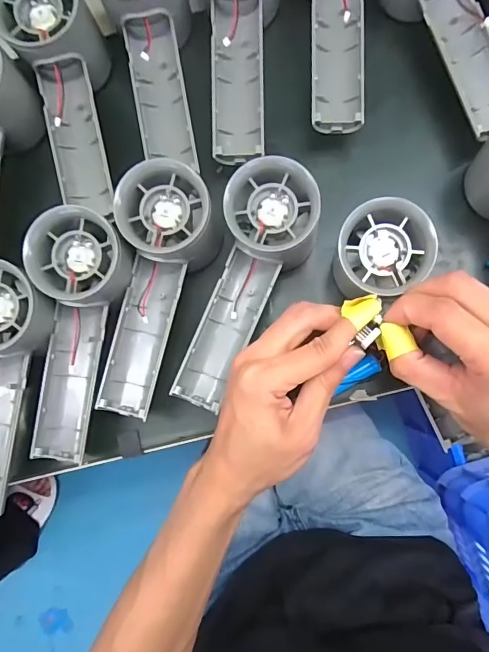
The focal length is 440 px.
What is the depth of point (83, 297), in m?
0.25
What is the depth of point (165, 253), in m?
0.25
